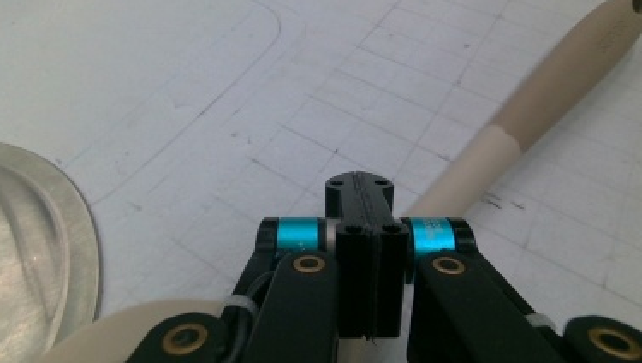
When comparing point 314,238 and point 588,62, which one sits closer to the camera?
point 314,238

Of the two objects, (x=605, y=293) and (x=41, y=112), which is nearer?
(x=605, y=293)

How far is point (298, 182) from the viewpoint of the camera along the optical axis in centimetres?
13.0

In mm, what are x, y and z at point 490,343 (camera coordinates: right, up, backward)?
(23, -22, -49)

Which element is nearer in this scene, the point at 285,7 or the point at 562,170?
the point at 562,170

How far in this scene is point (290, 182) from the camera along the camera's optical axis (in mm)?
130

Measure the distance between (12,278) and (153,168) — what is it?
0.169 ft

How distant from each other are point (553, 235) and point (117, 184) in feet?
0.49

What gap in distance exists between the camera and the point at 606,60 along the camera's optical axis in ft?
0.48

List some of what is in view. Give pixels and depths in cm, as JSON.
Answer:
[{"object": "handle", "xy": [555, 77], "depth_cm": 14.2}]

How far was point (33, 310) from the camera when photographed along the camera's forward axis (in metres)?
0.10

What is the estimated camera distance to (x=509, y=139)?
5.25 inches

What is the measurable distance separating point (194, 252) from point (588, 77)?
158 millimetres

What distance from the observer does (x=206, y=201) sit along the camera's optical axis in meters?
0.13

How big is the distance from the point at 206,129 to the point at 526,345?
0.13m

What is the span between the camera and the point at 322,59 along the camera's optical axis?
0.17m

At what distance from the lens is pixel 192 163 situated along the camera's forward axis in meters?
0.14

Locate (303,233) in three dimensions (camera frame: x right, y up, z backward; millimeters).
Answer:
(-3, -10, -73)
